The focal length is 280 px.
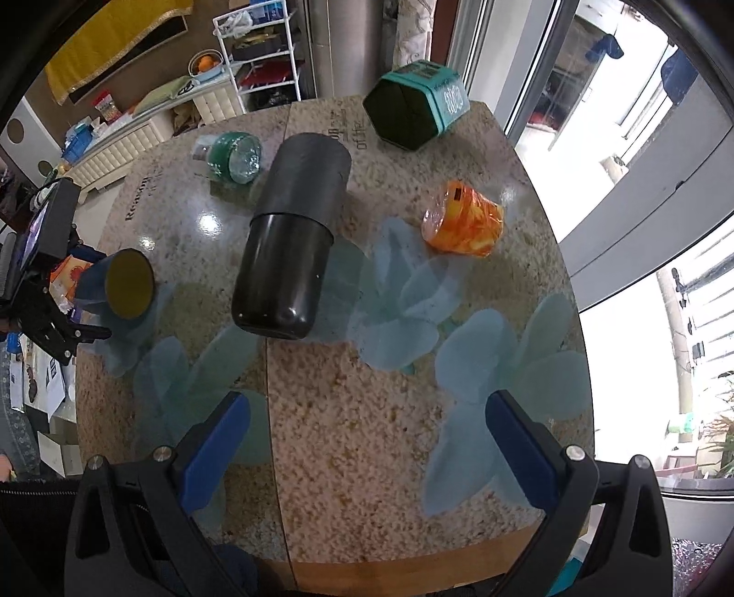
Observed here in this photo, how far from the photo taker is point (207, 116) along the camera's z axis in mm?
1135

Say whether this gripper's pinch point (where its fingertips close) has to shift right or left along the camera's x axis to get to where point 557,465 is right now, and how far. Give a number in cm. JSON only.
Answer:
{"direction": "right", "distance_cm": 5.4}

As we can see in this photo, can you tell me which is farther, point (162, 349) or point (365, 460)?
point (162, 349)

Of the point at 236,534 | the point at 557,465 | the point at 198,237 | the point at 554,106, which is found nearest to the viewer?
the point at 557,465

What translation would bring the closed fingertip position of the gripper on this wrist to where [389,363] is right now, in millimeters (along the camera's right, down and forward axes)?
(16, 7, 107)

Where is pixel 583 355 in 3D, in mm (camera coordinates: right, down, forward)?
(232, 47, 238)

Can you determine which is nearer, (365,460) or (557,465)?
(557,465)

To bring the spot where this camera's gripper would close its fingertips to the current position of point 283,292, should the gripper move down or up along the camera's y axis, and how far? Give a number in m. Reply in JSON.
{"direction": "up", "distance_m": 0.050}

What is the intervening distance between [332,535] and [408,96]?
0.43 metres

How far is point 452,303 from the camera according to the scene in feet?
0.83

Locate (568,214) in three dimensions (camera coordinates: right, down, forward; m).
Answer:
(1.097, -0.540, 1.205)

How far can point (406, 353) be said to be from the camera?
0.783 ft

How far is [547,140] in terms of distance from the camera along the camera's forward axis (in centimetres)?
129.3

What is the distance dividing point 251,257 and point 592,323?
2.404 ft

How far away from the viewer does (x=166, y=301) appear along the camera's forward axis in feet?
0.82

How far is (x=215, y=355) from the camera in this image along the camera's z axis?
0.24 m

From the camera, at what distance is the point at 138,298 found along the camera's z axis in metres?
0.23

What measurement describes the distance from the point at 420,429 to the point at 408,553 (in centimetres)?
12.5

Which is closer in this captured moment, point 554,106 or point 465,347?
point 465,347

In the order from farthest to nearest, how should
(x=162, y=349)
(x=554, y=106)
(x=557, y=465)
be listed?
(x=554, y=106) > (x=162, y=349) > (x=557, y=465)

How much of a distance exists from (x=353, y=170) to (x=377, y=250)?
0.370ft

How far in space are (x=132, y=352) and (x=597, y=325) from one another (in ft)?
2.92

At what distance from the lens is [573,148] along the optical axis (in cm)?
118.9

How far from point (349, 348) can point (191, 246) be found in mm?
216

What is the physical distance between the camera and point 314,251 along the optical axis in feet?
0.68

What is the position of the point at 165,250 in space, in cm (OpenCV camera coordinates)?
(-24.7, -7.5, 27.0)

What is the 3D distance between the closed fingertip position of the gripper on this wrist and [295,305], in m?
0.09
